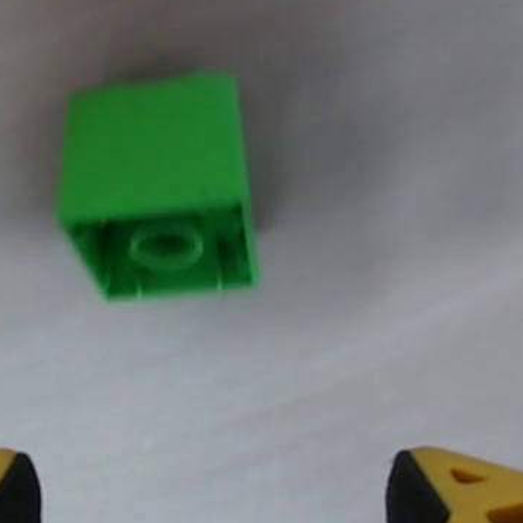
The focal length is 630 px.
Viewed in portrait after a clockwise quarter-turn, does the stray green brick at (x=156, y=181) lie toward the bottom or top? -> top
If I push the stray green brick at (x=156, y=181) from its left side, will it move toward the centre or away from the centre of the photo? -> toward the centre
